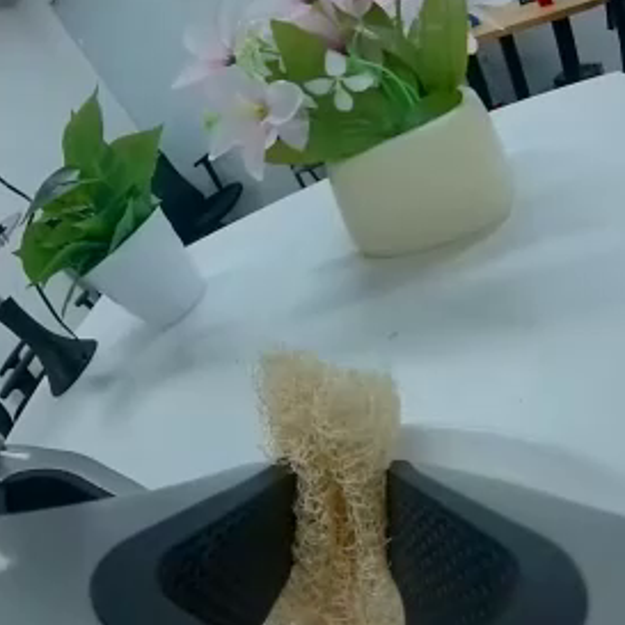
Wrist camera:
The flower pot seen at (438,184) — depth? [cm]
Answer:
19.6 cm
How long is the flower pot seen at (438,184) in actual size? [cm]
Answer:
11.1 cm
